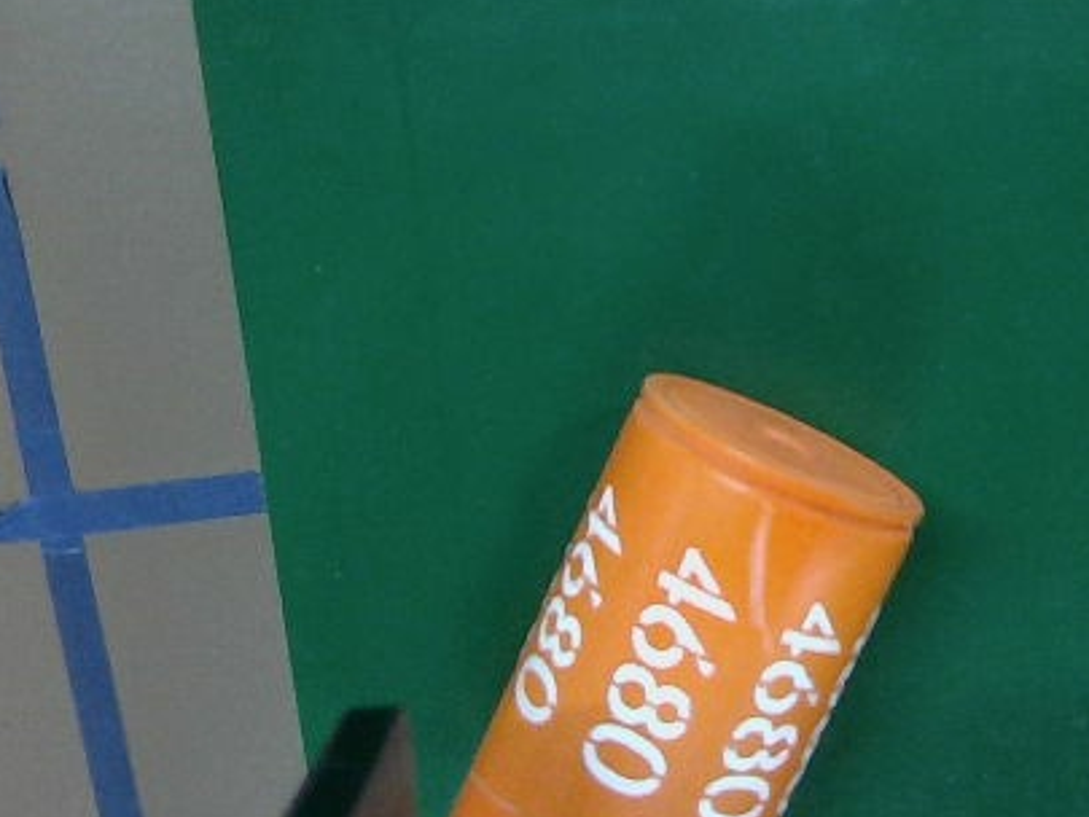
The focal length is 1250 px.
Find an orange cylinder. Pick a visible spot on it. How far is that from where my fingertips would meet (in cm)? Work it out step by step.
Where the fingertips would meet: pixel (783, 729), depth ~ 16.0 cm
Orange cylinder: pixel (735, 549), depth ~ 16.3 cm
Ahead = object depth - fingertip depth = 16.3 - 16.0 = 0.3 cm
Right of the fingertips ~ -0.6 cm
Down from the fingertips ~ -2.2 cm
Distance = sqrt(ahead**2 + right**2 + down**2) = sqrt(0.3**2 + (-0.6)**2 + (-2.2)**2) = 2.3 cm
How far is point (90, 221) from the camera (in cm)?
27.4
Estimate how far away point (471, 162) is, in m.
0.20
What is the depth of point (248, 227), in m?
0.20
